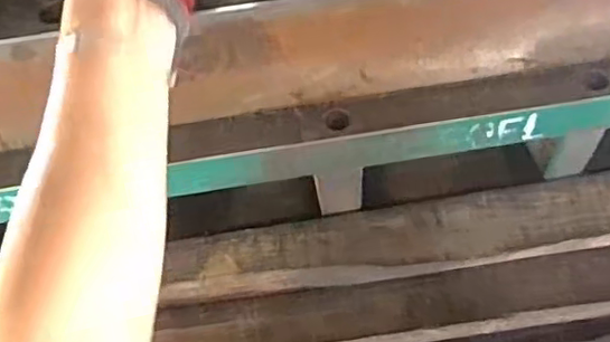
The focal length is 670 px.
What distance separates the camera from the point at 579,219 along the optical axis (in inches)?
25.50

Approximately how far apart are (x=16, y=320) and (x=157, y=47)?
0.163 m

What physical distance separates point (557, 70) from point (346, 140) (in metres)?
0.192

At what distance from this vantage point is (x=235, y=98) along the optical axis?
57.1 cm

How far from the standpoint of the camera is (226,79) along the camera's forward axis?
554mm

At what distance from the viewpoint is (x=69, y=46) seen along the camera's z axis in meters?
0.362

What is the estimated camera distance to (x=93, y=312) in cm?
31.6

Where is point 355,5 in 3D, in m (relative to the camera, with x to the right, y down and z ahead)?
(0.036, -0.116, 0.501)

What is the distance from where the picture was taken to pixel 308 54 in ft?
1.762

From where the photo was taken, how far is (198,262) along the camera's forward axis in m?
0.644

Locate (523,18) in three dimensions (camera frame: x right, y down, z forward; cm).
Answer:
(16.9, -11.5, 54.1)

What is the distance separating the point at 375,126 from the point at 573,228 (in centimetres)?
22.6

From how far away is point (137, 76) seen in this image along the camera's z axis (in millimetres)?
363

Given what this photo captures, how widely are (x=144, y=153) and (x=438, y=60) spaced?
0.971ft

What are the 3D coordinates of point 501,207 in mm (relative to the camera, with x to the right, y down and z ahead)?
(192, 37, 656)

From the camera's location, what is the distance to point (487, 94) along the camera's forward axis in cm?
59.3

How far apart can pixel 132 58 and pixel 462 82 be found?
32.4 centimetres
